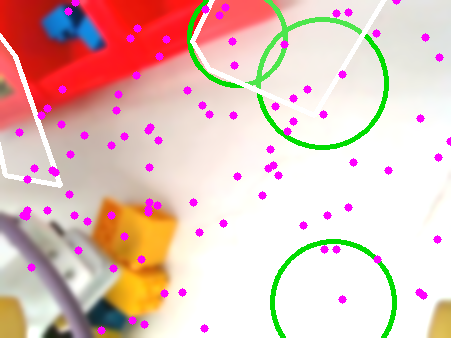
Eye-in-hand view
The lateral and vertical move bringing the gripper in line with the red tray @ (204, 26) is 2 centimeters to the left and 3 centimeters up.
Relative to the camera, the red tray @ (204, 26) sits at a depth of 29 centimeters.
